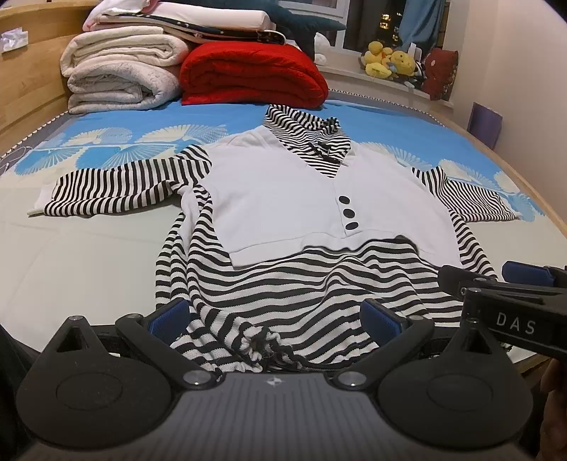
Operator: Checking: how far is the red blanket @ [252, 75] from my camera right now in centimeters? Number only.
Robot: 83.8
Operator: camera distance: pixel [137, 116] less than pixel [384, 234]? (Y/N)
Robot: N
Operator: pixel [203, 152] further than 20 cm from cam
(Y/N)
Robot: Y
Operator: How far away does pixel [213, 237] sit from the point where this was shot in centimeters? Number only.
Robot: 35.0
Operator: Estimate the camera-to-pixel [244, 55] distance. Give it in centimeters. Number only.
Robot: 77.5
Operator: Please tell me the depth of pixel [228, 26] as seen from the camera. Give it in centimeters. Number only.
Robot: 78.1
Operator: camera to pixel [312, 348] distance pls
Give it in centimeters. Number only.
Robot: 24.5
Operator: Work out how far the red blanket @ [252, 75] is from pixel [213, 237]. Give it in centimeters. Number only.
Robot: 77.1
